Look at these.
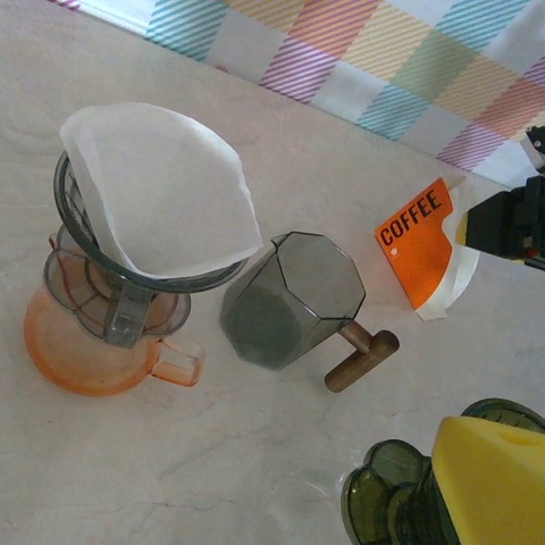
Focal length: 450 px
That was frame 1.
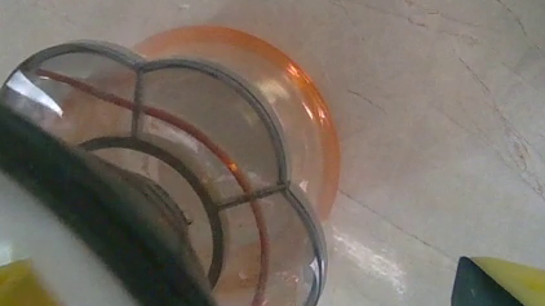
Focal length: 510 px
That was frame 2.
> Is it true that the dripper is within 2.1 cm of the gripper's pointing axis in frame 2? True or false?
True.
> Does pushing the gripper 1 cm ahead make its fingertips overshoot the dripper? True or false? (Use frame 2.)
False.
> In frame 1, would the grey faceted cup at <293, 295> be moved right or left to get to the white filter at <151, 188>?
Left.
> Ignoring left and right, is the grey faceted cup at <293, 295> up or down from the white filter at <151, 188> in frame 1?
Down.
